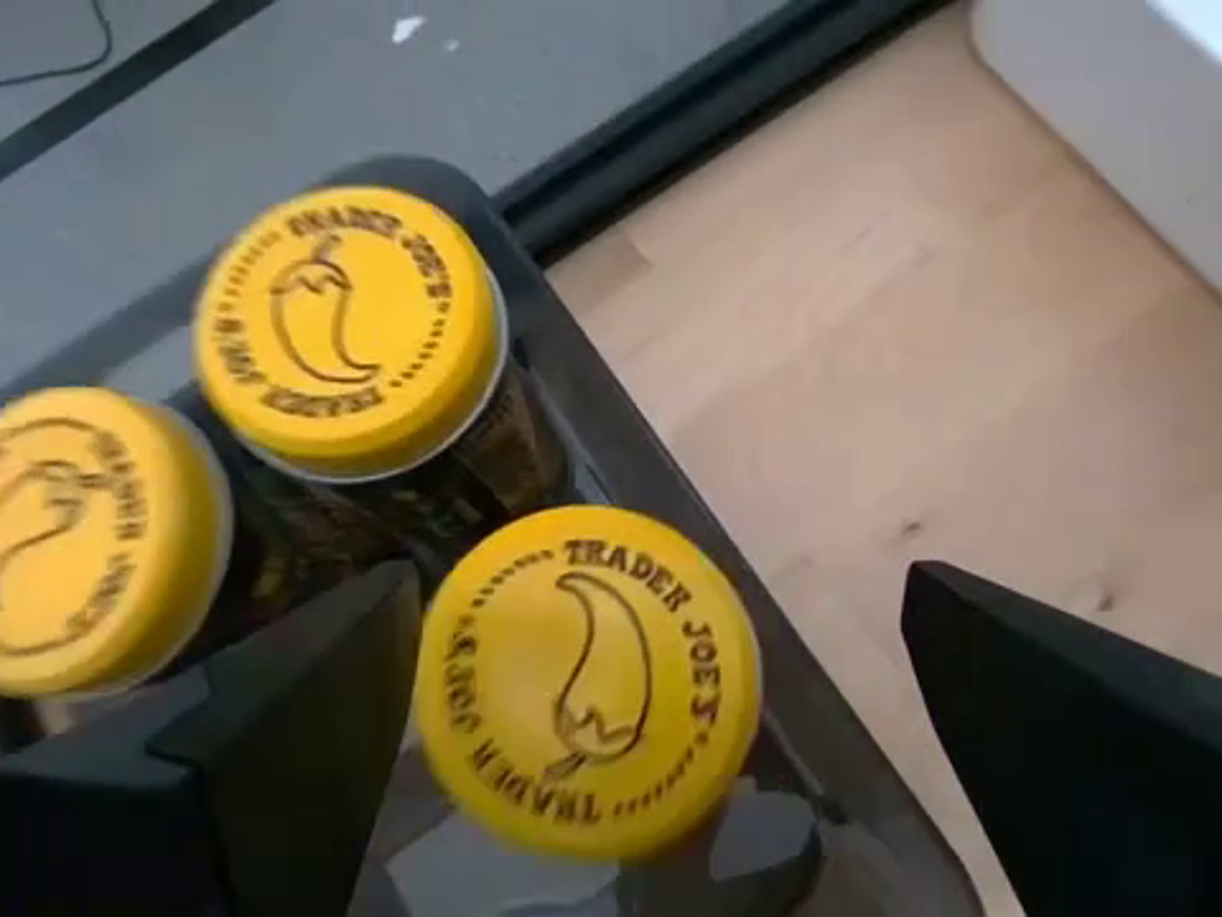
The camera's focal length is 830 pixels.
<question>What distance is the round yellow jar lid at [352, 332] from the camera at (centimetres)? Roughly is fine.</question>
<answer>13 centimetres</answer>
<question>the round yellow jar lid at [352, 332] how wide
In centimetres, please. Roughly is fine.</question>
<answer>5 centimetres</answer>
